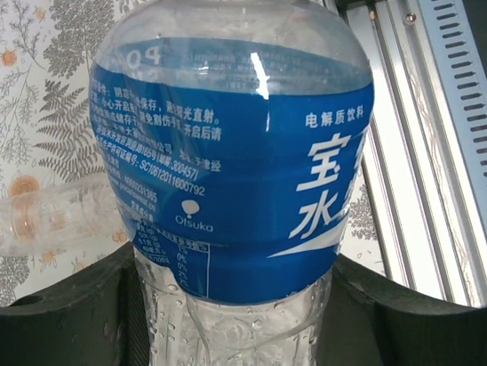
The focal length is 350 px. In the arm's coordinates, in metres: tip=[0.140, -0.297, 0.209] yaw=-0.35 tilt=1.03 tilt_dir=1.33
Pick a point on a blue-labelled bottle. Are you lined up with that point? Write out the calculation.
Blue-labelled bottle: at (232, 95)
Spot straight below the gripper: (230, 236)
Gap right in the image ≈ 0.018 m
Gap up in the image ≈ 0.020 m
Image right, in the arm's axes = (cos(yaw), sin(yaw)) = (cos(-0.35), sin(-0.35)) = (0.939, -0.343)
Image up, in the arm's axes = (-sin(yaw), cos(yaw)) = (0.343, 0.939)
Move = gap right × image right + gap up × image up = 0.018 × (0.939, -0.343) + 0.020 × (0.343, 0.939) = (0.024, 0.013) m
Target = tip + move = (0.140, -0.297) + (0.024, 0.013) = (0.164, -0.284) m
Length of the move = √(0.024² + 0.013²) = 0.027 m
Lined up (within 0.02 m)? 0.027 ≥ 0.02, so no
